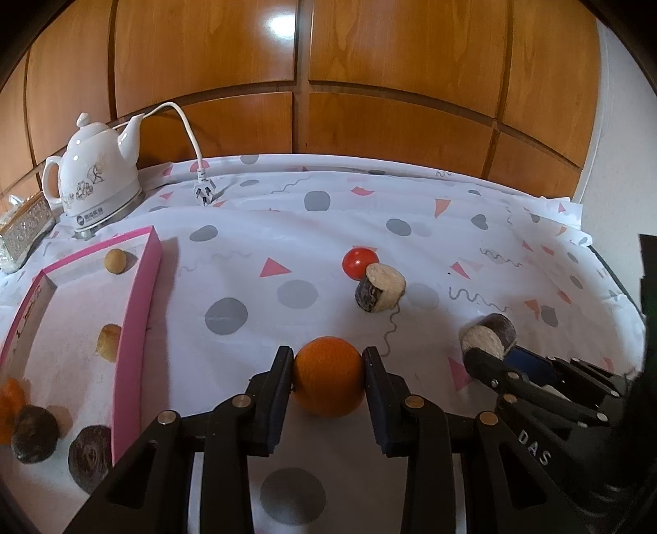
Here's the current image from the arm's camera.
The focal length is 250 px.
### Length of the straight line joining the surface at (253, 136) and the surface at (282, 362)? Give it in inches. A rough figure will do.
Taking depth into account, the surface at (253, 136) and the surface at (282, 362) are 16 in apart.

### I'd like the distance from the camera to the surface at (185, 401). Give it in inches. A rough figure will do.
The camera sees the surface at (185, 401) at a depth of 5 in.

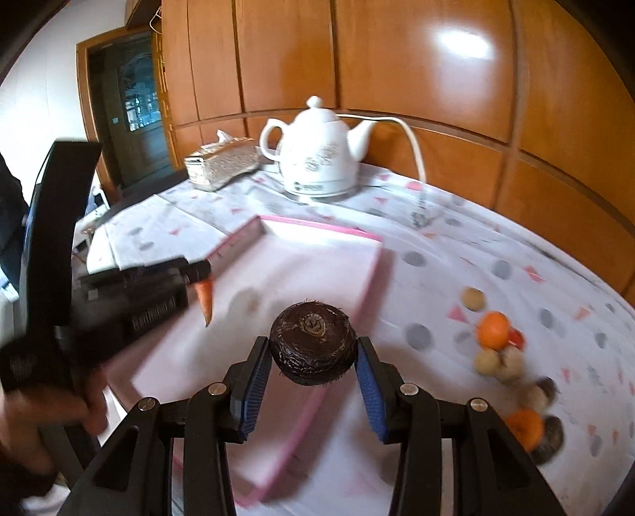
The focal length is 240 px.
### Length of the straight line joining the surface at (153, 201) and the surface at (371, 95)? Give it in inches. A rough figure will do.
Taking depth into account, the surface at (153, 201) and the surface at (371, 95) are 24 in apart.

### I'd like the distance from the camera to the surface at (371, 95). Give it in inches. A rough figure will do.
The camera sees the surface at (371, 95) at a depth of 16 in.

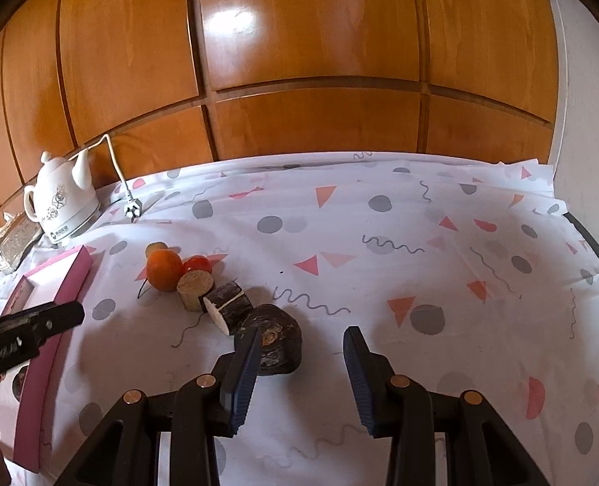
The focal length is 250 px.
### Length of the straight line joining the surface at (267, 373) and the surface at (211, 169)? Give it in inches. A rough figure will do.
Taking depth into account, the surface at (267, 373) and the surface at (211, 169) are 15 in apart.

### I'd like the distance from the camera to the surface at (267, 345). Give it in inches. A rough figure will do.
The camera sees the surface at (267, 345) at a depth of 6 in.

